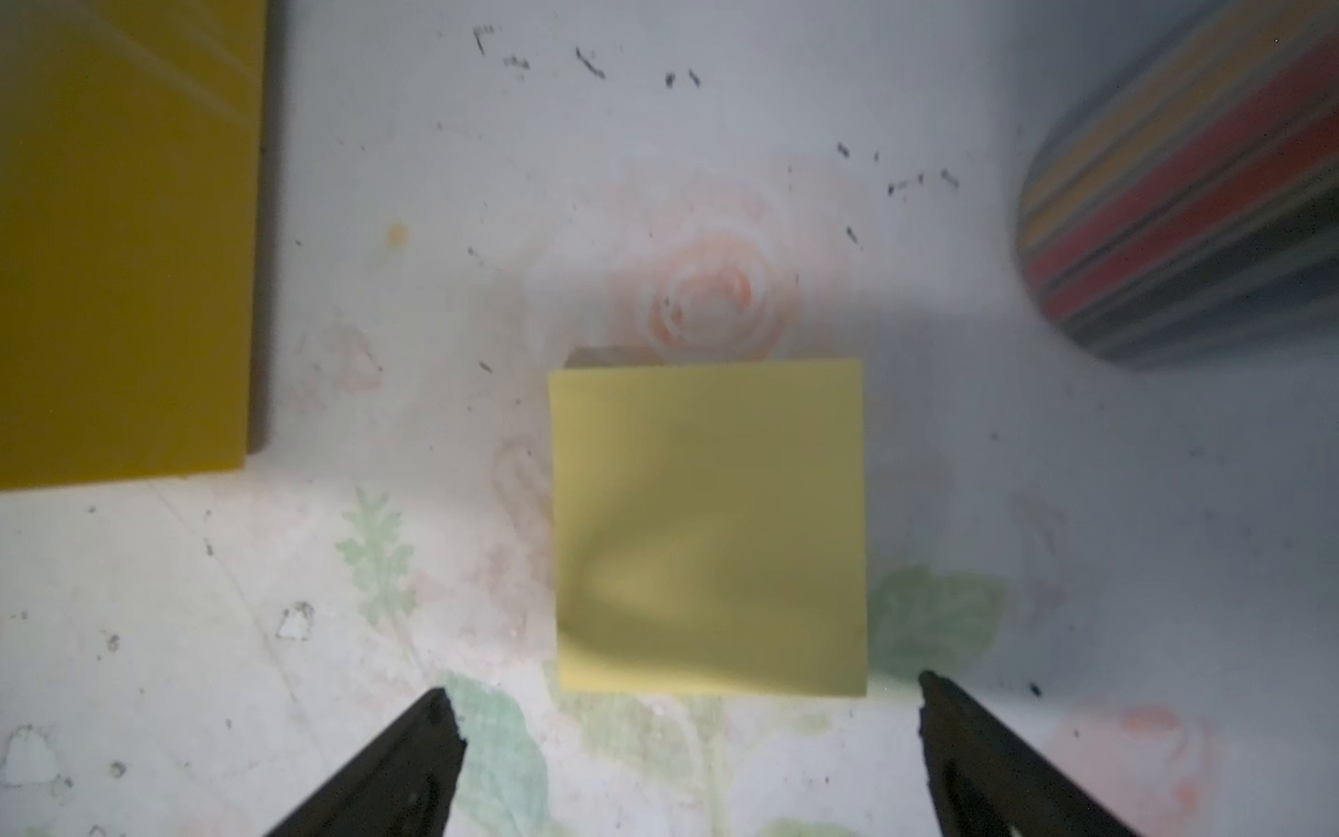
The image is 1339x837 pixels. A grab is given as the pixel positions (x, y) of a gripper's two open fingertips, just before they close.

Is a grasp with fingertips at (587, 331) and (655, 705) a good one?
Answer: Yes

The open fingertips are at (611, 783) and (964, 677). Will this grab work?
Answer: No

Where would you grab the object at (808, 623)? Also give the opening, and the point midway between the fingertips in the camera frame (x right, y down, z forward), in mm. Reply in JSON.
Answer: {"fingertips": [[539, 518], [889, 510]], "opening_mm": 86, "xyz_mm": [8, 19, 116]}

